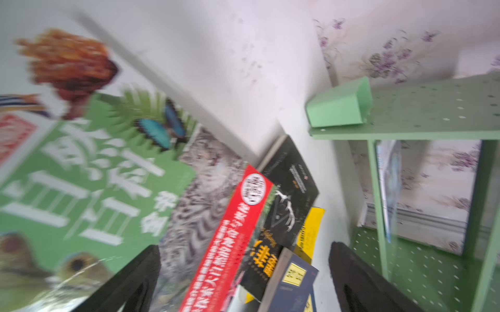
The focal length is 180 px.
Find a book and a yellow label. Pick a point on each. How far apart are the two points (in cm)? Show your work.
Book: pixel (289, 288), depth ≈ 30.1 cm
Yellow label: pixel (295, 272), depth ≈ 30.4 cm
Offset across the image ≈ 2.8 cm
Depth offset = 30.4 - 30.1 = 0.3 cm
Straight-line distance = √(offset across the image² + depth offset²) = √(2.8² + 0.3²) = 2.8 cm
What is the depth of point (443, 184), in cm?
60.0
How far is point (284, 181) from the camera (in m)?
0.291
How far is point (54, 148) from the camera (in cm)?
11.5
